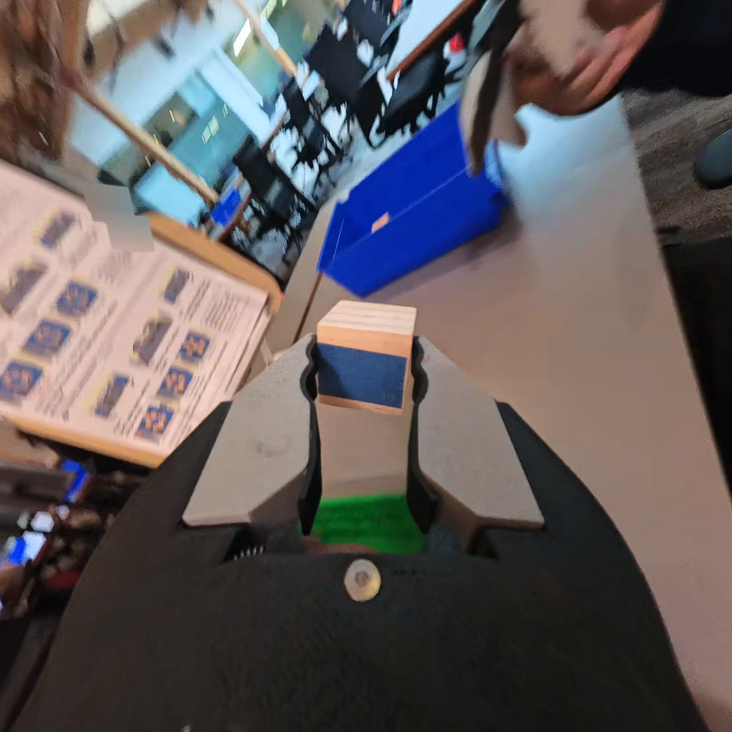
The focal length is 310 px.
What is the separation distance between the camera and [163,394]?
425 millimetres

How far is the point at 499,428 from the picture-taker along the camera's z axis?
0.084m

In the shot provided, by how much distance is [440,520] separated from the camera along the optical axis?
70mm

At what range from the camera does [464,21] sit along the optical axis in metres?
1.321

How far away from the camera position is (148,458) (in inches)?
15.77

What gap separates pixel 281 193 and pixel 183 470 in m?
3.582

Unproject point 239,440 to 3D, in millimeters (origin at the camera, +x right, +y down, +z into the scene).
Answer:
(-33, 19, 80)

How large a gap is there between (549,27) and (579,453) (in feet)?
0.916

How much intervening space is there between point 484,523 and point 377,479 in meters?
0.317

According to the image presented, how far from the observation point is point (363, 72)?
2.066 m

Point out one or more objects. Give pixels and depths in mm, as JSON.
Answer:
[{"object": "blue bin", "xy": [412, 225], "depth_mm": 433}, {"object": "wooden cube", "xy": [366, 356], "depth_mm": 126}]

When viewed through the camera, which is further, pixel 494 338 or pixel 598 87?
pixel 494 338

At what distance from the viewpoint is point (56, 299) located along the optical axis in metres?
0.389

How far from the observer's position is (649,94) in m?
1.330

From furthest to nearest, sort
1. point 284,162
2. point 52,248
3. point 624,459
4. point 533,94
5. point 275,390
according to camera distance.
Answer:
point 284,162, point 52,248, point 533,94, point 624,459, point 275,390

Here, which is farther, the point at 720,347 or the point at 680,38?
the point at 720,347

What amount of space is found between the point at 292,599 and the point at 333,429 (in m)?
0.415

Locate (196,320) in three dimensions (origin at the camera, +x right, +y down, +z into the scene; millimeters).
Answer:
(-258, -69, 466)
